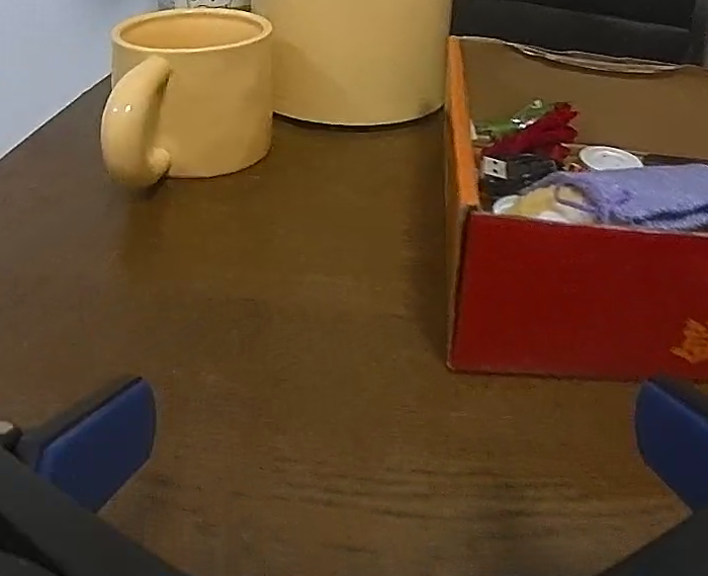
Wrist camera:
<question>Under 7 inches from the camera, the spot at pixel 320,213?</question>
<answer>no</answer>
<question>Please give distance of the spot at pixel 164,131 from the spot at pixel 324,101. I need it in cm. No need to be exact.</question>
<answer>~12 centimeters</answer>
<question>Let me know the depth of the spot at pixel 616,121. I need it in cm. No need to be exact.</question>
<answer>~46 centimeters</answer>
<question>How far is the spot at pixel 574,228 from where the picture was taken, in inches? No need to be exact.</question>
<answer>~10 inches</answer>
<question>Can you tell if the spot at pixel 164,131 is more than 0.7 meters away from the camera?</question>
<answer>no</answer>
